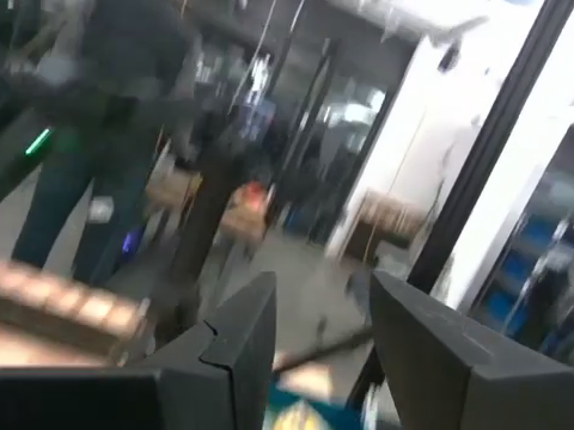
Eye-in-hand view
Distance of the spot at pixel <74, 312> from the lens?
0.74m
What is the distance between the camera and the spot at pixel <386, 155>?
4.26m
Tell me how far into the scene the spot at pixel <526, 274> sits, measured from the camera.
3.95m
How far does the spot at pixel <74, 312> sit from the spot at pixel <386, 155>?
3.93m
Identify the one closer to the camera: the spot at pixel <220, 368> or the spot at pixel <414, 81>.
the spot at pixel <220, 368>
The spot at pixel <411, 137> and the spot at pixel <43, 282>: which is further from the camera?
the spot at pixel <411, 137>
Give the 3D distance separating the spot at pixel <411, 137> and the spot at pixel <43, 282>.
4.02m
